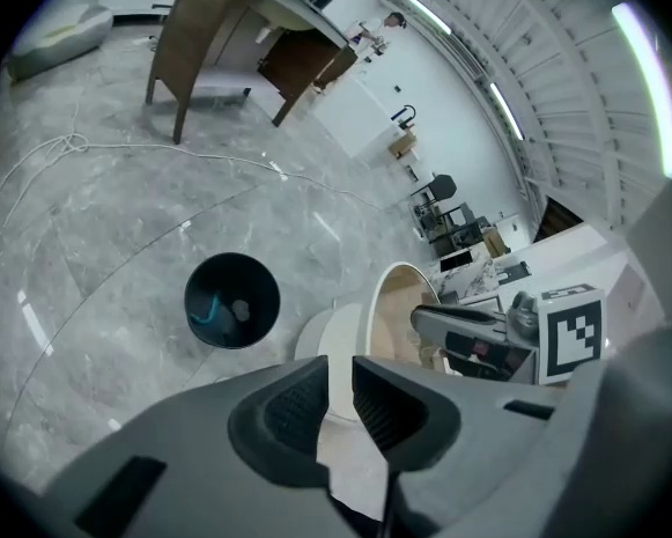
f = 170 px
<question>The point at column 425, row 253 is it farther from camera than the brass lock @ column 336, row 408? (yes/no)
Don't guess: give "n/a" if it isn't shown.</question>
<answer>n/a</answer>
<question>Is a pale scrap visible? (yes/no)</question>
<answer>Yes</answer>
